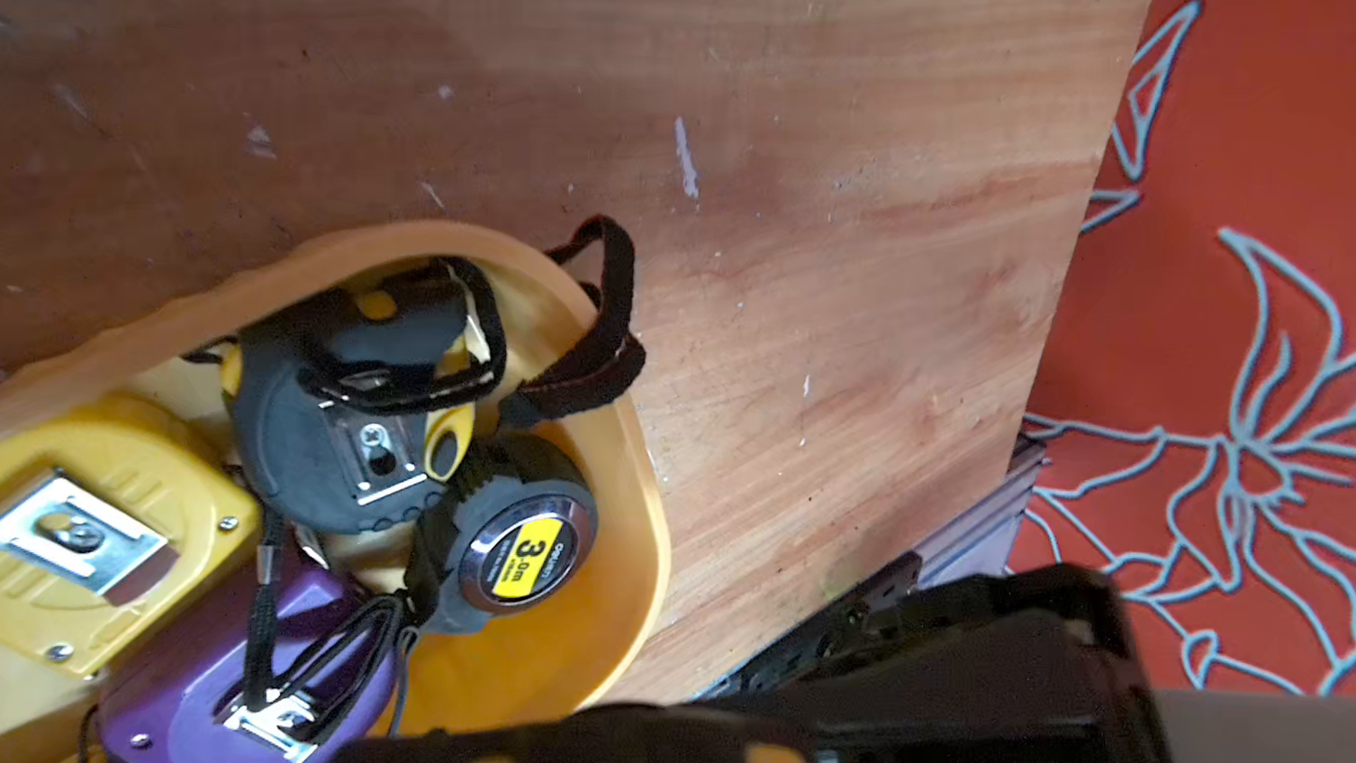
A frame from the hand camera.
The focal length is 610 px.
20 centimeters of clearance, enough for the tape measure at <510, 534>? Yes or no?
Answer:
yes
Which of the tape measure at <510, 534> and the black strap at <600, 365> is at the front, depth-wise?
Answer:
Depth-wise, of the tape measure at <510, 534> and the black strap at <600, 365>, the nearer is the black strap.
